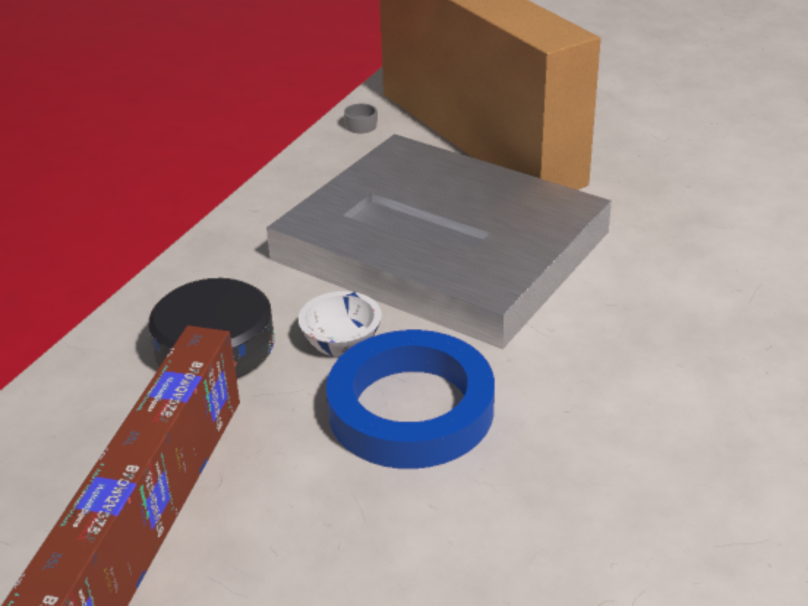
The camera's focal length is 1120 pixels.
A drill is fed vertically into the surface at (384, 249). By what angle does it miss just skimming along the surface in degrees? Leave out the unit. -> 90
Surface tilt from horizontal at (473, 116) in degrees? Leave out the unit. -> 90
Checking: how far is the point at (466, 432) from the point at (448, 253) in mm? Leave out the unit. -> 181
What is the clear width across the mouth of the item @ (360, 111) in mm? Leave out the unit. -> 28
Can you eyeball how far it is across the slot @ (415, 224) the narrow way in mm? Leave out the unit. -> 39
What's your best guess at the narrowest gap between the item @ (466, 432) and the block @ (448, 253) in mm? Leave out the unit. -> 31
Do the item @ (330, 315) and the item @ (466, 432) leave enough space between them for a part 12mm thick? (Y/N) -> N
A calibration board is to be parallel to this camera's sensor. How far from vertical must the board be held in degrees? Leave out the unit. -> 37
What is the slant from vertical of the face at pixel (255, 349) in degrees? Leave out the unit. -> 0
